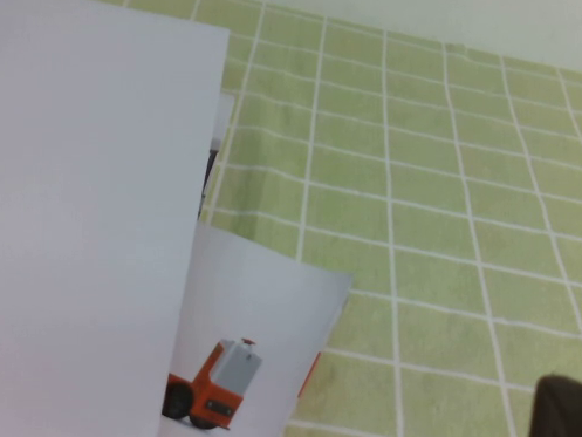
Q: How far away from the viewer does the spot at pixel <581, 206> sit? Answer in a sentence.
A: From where the picture was taken, the spot at pixel <581, 206> is about 428 mm away.
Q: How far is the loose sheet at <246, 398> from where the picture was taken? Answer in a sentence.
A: Relative to the camera, the loose sheet at <246, 398> sits at a depth of 278 mm.
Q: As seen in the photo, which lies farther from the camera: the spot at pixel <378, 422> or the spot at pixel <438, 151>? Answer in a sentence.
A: Of the spot at pixel <378, 422> and the spot at pixel <438, 151>, the more distant from the viewpoint is the spot at pixel <438, 151>.
